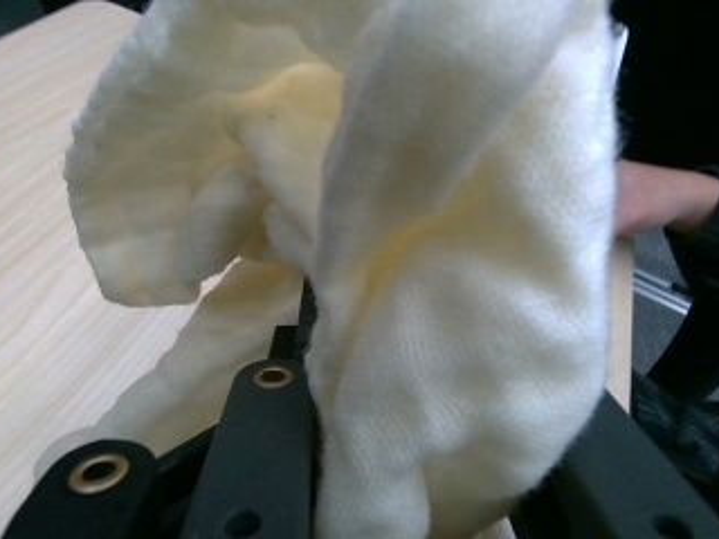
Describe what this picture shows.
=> A black gripper is close to a bunched-up cream-coloured cloth over a light wooden table, with part of a person's arm visible on the right.
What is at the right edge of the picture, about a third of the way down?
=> part of a person's arm
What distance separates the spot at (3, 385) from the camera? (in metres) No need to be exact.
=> Around 0.26m.
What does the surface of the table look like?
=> It has a light wood-grain pattern.
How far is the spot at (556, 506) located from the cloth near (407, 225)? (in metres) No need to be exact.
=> Somewhere around 0.04m.
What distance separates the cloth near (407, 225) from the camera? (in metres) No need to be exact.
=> Around 0.06m.
